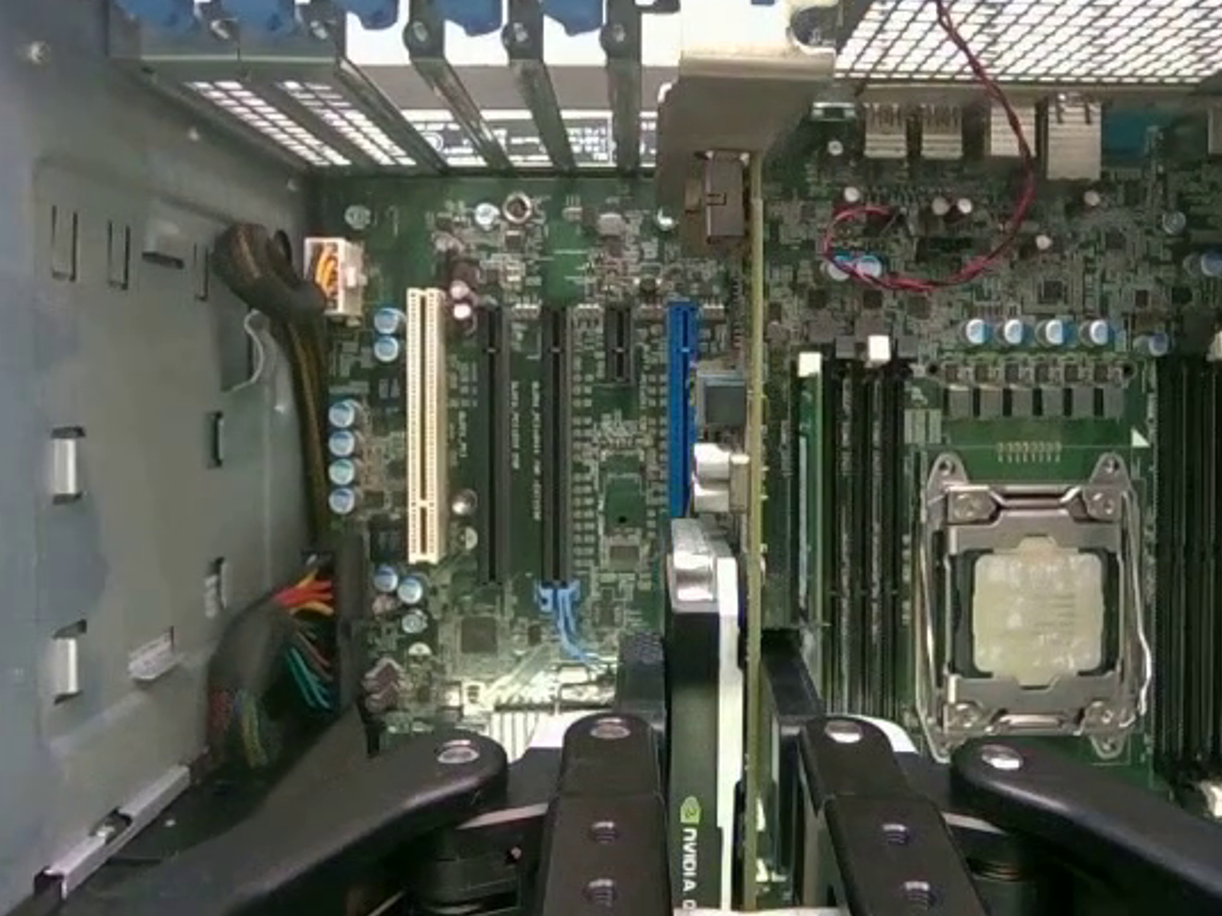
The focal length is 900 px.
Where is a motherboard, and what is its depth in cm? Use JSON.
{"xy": [987, 558], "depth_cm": 29.2}
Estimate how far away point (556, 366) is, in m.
0.292
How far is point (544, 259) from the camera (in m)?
0.293
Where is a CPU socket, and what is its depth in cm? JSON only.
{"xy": [1028, 581], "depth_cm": 29.2}
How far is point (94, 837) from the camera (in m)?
0.178
